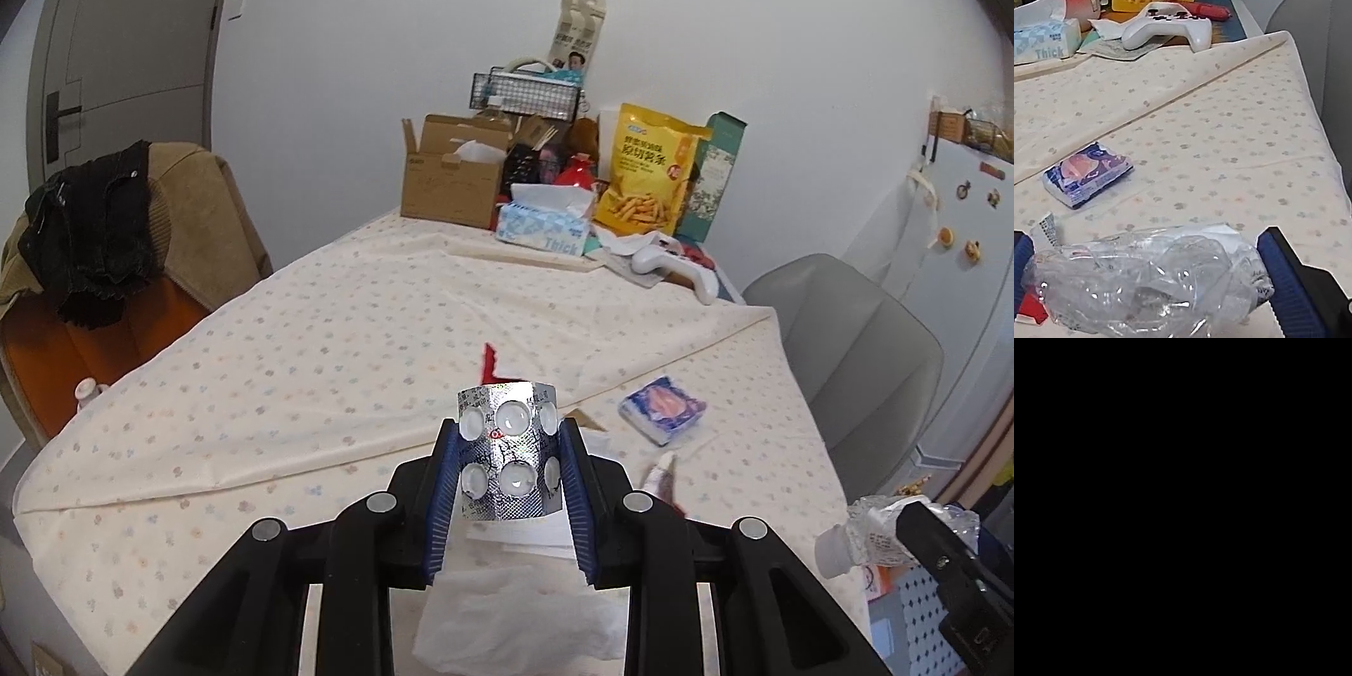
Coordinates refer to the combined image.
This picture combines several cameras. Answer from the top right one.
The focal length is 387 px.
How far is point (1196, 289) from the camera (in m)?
0.10
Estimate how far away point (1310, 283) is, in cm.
8.1
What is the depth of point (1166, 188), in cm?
34.8
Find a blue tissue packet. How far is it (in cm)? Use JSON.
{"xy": [1087, 182], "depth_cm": 33.6}
